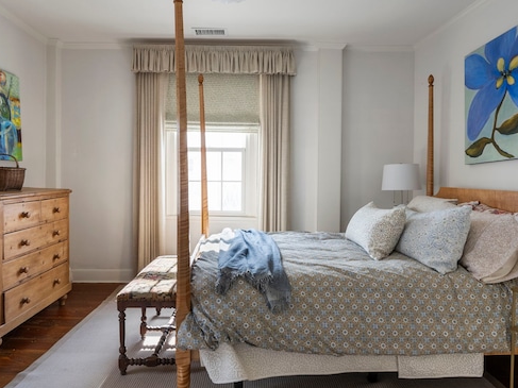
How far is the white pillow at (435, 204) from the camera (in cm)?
286.7
